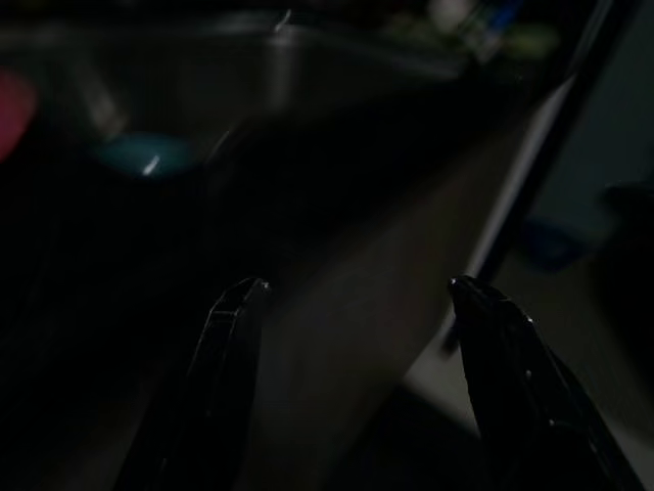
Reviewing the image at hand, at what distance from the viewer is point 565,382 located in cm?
7.0

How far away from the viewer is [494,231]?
88.4cm

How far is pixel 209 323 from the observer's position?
82 mm

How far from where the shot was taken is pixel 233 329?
0.271ft

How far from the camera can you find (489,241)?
0.909m

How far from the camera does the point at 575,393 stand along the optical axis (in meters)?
0.068

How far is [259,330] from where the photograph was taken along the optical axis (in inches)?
3.99

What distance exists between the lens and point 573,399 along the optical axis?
0.067 meters

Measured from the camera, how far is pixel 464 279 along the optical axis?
0.334 ft
